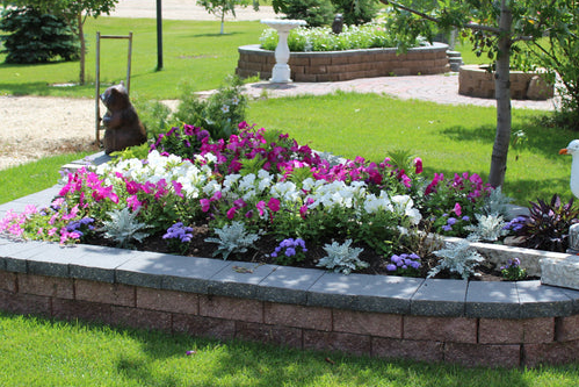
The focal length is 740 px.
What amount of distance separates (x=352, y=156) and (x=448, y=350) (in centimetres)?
455

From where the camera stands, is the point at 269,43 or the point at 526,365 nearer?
the point at 526,365

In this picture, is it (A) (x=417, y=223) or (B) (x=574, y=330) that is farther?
(A) (x=417, y=223)

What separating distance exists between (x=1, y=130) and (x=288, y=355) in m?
7.94

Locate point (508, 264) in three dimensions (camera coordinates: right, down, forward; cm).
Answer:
(130, 42, 429)

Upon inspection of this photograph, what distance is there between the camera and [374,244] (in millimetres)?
4452

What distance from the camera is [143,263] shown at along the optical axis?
4296mm

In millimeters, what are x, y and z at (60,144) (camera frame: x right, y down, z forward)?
(-2883, -614, 9484)

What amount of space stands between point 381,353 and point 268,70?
12043mm

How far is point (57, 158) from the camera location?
848 centimetres

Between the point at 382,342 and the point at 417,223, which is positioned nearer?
the point at 382,342

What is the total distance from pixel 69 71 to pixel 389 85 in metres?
8.88

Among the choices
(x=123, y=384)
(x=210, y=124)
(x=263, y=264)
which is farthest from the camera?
(x=210, y=124)

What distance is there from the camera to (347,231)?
4.57 m

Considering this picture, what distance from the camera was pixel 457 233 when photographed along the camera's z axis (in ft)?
15.6

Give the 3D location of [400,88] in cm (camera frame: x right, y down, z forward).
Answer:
(218, -204, 1438)

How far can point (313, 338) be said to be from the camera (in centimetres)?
399

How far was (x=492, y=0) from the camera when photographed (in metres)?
5.39

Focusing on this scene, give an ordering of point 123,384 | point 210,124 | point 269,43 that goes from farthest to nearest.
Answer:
point 269,43
point 210,124
point 123,384

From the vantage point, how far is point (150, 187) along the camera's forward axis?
16.2ft

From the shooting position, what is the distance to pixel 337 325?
154 inches

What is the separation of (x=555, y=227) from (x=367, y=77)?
11.8 meters

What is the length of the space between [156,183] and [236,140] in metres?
1.24
